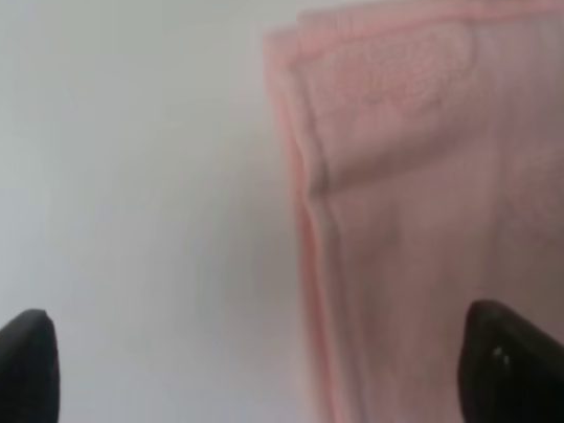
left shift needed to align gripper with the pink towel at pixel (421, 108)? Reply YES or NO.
NO

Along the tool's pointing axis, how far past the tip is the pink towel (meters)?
0.06

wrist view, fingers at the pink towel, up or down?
up

